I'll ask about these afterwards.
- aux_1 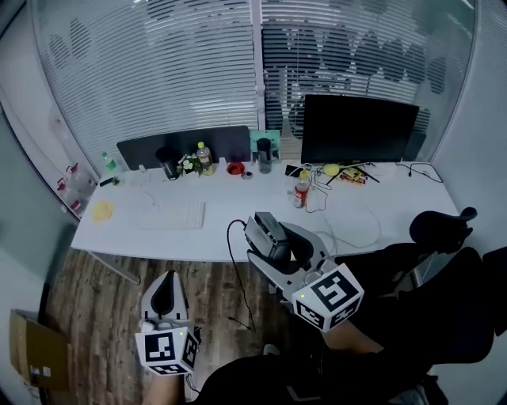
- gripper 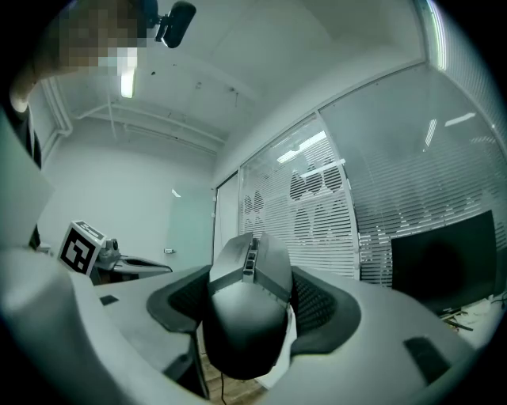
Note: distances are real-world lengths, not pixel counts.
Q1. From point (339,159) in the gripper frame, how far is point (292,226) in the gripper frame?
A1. 60.8 centimeters

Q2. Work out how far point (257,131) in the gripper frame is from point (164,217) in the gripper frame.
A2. 195.5 centimeters

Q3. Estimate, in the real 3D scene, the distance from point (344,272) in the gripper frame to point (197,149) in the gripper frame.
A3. 300.2 centimeters

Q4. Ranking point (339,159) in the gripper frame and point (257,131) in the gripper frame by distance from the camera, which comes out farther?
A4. point (257,131) in the gripper frame

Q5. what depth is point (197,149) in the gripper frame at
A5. 235.1 centimeters

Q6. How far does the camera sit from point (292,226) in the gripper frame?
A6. 94.3 centimeters

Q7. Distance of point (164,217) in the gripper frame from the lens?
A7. 172.0 centimeters

